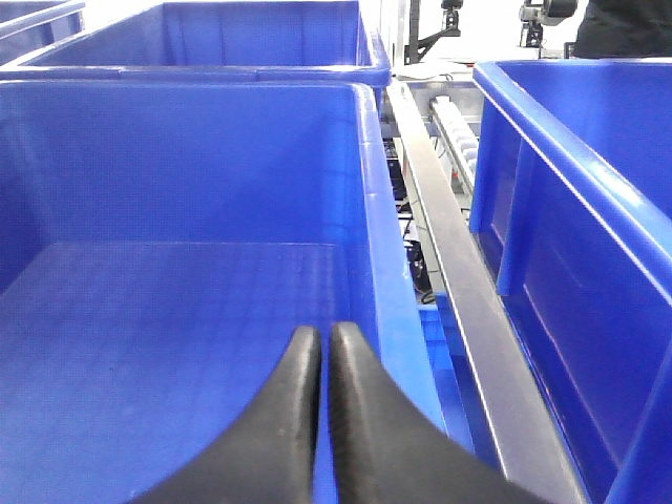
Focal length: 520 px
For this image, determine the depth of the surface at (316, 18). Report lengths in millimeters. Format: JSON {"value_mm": 873}
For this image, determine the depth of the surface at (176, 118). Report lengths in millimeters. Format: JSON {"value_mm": 440}
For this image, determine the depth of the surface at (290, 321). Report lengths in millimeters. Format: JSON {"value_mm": 407}
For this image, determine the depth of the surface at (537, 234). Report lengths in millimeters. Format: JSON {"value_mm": 365}
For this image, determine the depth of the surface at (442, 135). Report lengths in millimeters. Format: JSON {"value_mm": 862}
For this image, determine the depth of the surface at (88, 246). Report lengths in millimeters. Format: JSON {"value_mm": 500}
